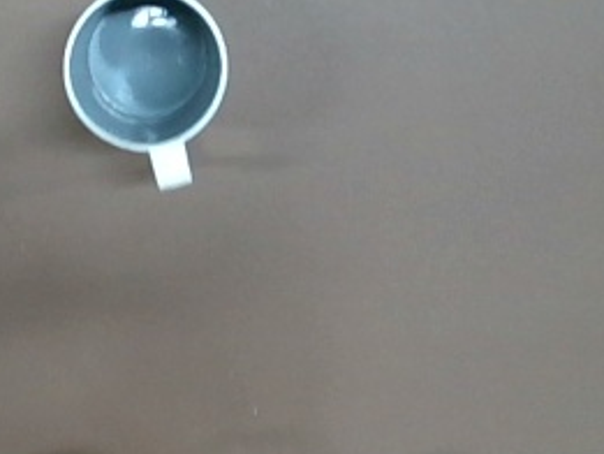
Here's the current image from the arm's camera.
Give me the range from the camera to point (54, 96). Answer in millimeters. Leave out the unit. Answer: 526
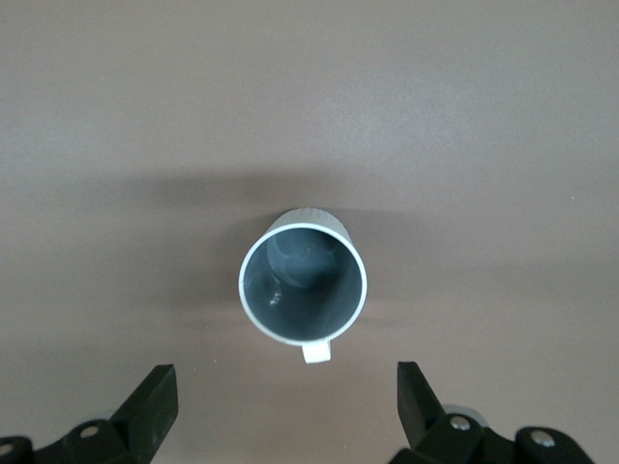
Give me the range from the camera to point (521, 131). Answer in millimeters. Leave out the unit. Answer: 304
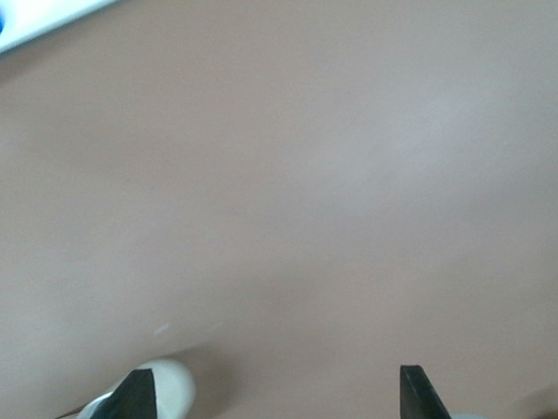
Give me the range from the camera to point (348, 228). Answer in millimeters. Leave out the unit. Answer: 475
